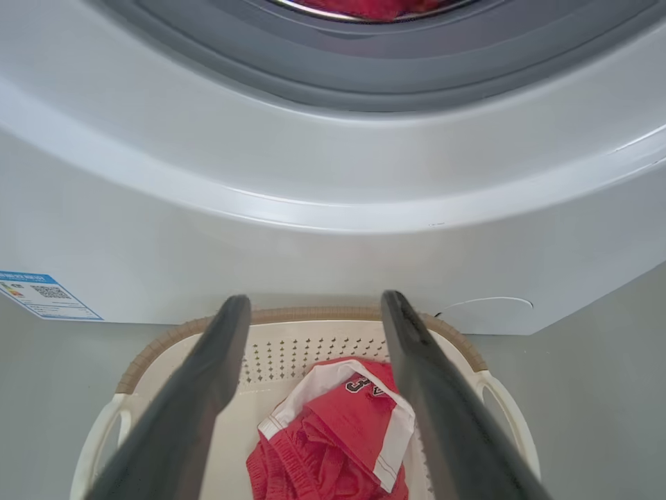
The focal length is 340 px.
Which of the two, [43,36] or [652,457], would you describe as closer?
[43,36]

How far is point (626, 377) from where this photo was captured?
0.429 metres

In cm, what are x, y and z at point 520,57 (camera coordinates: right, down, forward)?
(8.0, -8.2, 14.1)

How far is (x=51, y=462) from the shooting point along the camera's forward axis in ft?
0.989

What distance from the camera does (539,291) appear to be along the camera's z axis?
31.8 cm

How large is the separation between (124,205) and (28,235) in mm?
83

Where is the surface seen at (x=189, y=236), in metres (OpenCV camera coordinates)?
(-0.094, -0.009, 0.221)

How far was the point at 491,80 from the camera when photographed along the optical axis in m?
0.150

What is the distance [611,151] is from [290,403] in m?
0.306

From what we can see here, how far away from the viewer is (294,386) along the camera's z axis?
35.7 cm

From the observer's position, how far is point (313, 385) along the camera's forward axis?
338 mm

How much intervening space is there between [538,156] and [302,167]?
0.135 meters

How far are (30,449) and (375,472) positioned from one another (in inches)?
12.70

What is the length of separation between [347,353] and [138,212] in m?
0.231

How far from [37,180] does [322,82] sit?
15.7cm

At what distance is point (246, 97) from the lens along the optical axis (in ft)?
0.514

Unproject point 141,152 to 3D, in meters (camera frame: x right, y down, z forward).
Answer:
(-0.103, -0.052, 0.176)

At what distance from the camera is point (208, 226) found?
0.695 ft

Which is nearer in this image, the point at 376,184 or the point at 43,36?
the point at 43,36

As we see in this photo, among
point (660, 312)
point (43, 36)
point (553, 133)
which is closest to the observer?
point (43, 36)

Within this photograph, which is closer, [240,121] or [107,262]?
[240,121]

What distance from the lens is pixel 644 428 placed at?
396 mm

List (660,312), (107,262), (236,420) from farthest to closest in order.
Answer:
(660,312) → (236,420) → (107,262)
